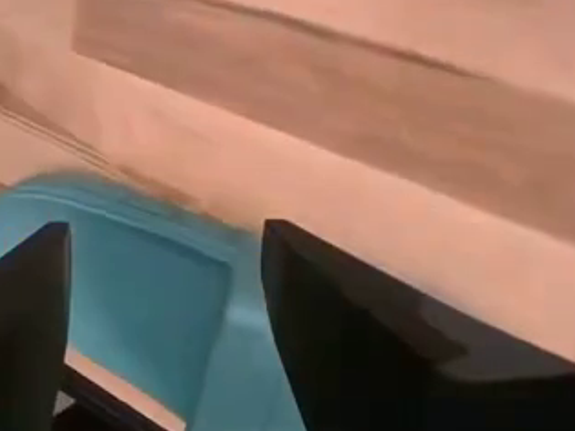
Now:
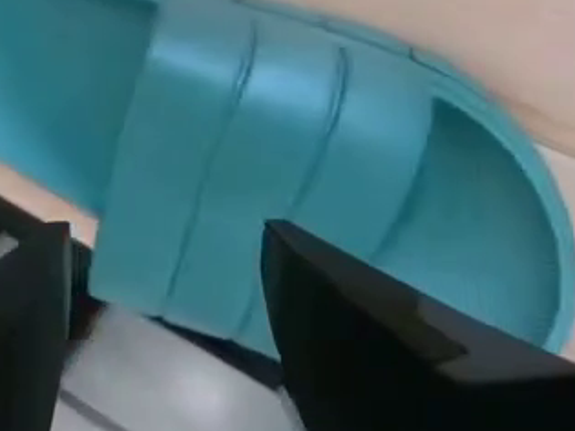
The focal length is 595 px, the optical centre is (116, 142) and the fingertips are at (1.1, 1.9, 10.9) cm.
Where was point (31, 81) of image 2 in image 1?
[128, 304]
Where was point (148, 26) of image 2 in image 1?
[226, 284]
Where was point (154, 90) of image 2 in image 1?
[234, 344]
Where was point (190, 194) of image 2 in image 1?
[263, 419]
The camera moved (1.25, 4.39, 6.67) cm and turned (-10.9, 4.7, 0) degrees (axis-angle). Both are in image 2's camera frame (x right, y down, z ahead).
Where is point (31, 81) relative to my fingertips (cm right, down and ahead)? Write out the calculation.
Match in image 1: (128, 304)
Lens distortion: small
Without the rotation = (128, 304) rotated by (10.9, -4.7, 0) degrees = (79, 187)
Shift in y = 187 - 81 = 106 px
Pixels from centre = 187 - 142 = 45 px
Depth = (focal length × move down - pixels from centre × move ahead) / shift = (595 × 4.39 - 45 × 6.67) / 106 = (2612.05 - 300.15) / 106 = 2311.9 / 106 = 21.8 cm
Right of the camera = (x - centre x) × depth / focal length = (31 - 116) × 21.8 / 595 = -3.1 cm
Down from the camera = (y - centre y) × depth / focal length = (81 - 142) × 21.8 / 595 = -2.2 cm
Offset = (right, down, depth) - fingertips = (-3.1, -2.2, 21.8) - (1.1, 1.9, 10.9) = (-4.2, -4.1, 10.9) cm
Between the fingers? no
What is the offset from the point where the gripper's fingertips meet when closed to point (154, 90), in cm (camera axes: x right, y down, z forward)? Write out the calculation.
Match in image 1: (234, 344)
Lens distortion: small
Without the rotation = (234, 344) rotated by (10.9, -4.7, 0) degrees = (180, 222)
Shift in y = 222 - 90 = 132 px
Pixels from centre = 222 - 142 = 80 px
Depth = (focal length × move down - pixels from centre × move ahead) / shift = (595 × 4.39 - 80 × 6.67) / 132 = (2612.05 - 533.6) / 132 = 2078.45 / 132 = 15.7 cm
Right of the camera = (x - centre x) × depth / focal length = (154 - 116) × 15.7 / 595 = 1.0 cm
Down from the camera = (y - centre y) × depth / focal length = (90 - 142) × 15.7 / 595 = -1.4 cm
Offset = (right, down, depth) - fingertips = (1.0, -1.4, 15.7) - (1.1, 1.9, 10.9) = (-0.1, -3.3, 4.8) cm
Between the fingers? no
